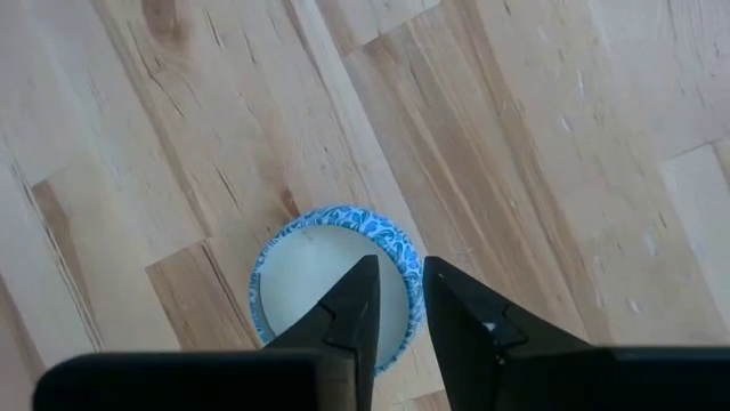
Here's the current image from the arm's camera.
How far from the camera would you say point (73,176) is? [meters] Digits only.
0.19

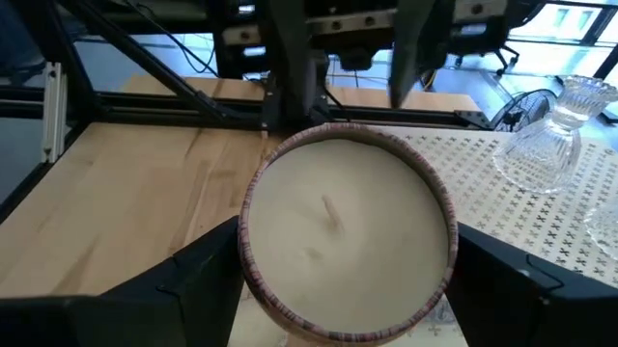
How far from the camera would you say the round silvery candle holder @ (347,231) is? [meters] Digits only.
0.08

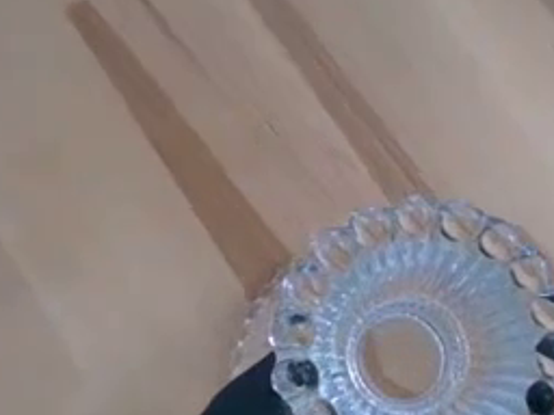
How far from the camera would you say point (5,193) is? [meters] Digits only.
0.18

